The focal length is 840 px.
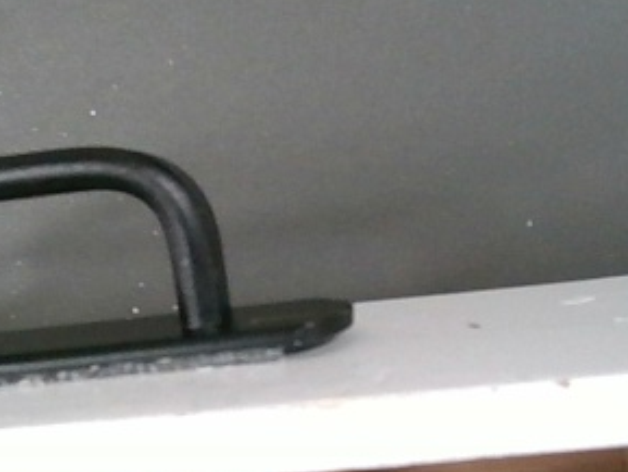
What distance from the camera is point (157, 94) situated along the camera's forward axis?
274 mm

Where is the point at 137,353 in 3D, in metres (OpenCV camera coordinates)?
(-0.026, 0.017, 0.123)

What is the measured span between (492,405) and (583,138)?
200 millimetres

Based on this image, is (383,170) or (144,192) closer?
(144,192)

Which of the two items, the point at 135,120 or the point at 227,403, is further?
the point at 135,120

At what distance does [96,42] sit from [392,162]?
0.337 ft

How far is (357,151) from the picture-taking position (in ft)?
0.909

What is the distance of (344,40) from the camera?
274 millimetres

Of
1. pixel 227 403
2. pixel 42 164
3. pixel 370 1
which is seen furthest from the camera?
pixel 370 1

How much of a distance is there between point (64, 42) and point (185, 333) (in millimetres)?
176

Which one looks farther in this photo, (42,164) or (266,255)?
(266,255)

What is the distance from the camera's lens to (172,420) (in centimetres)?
9.8

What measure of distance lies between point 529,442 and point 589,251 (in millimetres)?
197

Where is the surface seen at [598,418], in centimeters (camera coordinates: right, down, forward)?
(3.3, 2.1, 9.7)

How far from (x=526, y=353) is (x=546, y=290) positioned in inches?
2.18

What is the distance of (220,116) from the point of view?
27.5cm

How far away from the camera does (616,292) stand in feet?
0.512

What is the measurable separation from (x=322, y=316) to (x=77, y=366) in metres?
0.038

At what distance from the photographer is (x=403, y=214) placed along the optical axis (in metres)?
0.279

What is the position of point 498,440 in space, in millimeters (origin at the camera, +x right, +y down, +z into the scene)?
(21, 24, 97)

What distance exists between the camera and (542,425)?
0.097 m

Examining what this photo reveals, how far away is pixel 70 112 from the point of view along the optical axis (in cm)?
27.4

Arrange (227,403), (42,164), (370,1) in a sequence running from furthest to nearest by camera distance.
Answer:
1. (370,1)
2. (42,164)
3. (227,403)
